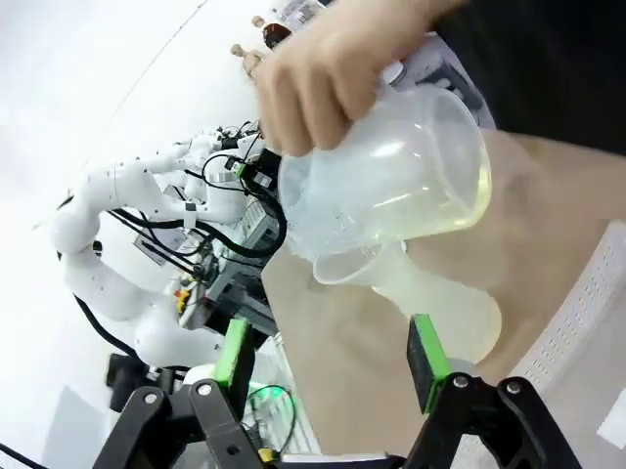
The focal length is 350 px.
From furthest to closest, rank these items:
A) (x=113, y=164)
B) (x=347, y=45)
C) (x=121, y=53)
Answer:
(x=121, y=53) > (x=113, y=164) > (x=347, y=45)

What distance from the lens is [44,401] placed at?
1964 mm

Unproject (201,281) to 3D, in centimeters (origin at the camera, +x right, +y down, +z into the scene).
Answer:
(-67.0, 25.0, 202.0)

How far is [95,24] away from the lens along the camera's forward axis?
281.2cm

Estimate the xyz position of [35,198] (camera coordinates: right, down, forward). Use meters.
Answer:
(-3.178, -0.467, 3.121)

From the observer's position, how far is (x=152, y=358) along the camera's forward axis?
0.74m

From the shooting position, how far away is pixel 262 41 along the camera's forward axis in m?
3.50

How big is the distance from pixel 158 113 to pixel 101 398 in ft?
9.63

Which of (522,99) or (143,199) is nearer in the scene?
(522,99)

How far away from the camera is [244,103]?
12.192 feet

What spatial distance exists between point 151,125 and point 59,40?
159.4 centimetres

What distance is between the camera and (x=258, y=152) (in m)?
0.68

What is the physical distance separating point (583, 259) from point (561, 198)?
0.334 feet

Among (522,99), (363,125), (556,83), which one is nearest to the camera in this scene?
(363,125)

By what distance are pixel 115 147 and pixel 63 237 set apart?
3466mm

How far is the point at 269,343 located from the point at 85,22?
398.5 cm

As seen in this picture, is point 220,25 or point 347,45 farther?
point 220,25

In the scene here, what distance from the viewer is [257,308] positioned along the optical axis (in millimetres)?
2086

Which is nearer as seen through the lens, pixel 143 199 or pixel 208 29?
pixel 143 199

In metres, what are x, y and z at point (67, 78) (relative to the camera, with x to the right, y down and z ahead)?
(-2.753, -1.792, 2.949)

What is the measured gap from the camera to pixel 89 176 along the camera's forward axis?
648 mm

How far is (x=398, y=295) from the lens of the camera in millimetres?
322

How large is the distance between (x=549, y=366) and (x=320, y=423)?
36.7cm
